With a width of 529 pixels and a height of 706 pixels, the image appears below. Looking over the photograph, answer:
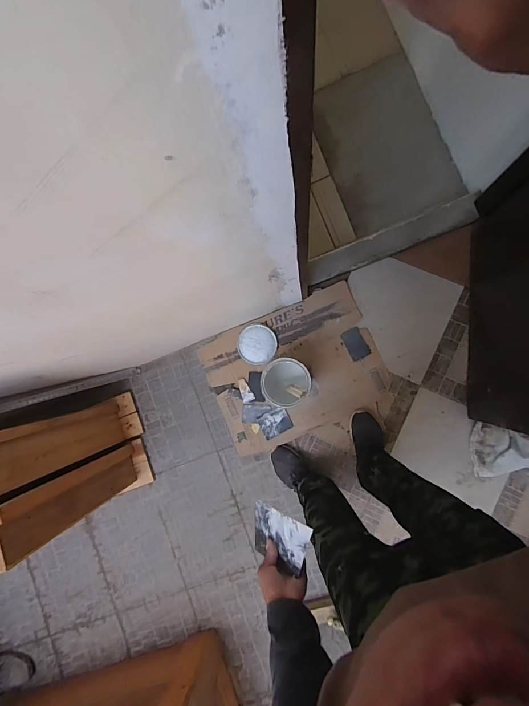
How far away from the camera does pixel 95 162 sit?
337mm

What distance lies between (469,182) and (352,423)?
1.128 meters

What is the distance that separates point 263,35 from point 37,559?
1.987m

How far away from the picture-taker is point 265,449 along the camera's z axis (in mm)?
1401

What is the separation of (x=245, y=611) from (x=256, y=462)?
2.052ft

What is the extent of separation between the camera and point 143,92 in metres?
0.284

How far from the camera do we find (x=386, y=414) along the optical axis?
4.495 feet

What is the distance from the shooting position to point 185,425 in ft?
4.812

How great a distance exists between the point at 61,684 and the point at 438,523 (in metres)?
1.938

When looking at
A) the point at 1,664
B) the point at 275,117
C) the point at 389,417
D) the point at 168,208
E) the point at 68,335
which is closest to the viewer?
the point at 275,117

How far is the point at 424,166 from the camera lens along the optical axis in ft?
5.044

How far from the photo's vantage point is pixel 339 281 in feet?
4.553

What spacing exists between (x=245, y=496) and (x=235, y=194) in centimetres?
124.8

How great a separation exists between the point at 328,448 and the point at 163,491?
0.724 metres

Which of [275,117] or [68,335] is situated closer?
[275,117]

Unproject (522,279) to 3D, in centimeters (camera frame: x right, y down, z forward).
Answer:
(78.7, -22.3, 106.2)

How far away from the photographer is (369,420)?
131.7 cm

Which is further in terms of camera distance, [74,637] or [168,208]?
[74,637]

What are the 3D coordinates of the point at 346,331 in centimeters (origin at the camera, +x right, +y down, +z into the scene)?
(32.6, -8.7, 137.9)

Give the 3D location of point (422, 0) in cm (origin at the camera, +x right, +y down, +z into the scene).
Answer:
(9.9, -22.0, 21.8)

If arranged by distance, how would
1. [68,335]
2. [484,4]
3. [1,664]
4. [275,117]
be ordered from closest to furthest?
[484,4], [275,117], [68,335], [1,664]

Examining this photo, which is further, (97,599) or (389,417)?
(97,599)

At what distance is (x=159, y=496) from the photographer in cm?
148.4
